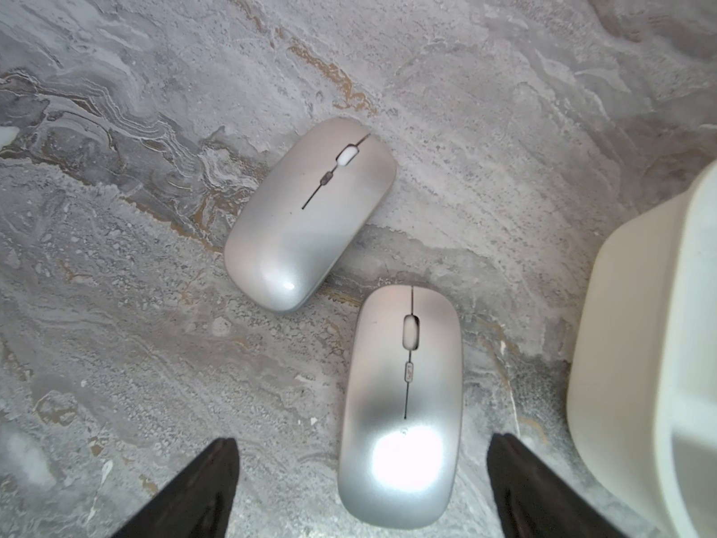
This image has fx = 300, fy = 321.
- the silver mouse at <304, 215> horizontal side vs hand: Left.
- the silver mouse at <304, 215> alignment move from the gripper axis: 30 mm to the left; 44 mm up.
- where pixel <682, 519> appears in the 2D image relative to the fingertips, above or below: Below.
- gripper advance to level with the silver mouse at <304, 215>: 85 mm.
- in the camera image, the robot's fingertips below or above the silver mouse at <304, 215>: Below.
